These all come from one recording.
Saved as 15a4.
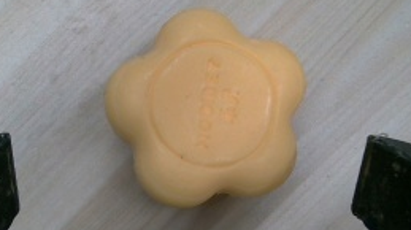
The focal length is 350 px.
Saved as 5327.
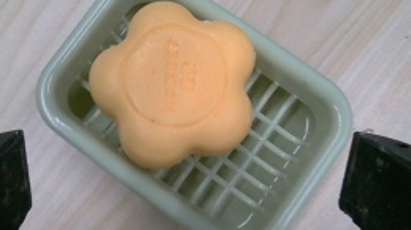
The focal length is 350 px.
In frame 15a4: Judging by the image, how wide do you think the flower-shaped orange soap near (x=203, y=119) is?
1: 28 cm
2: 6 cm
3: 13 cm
2
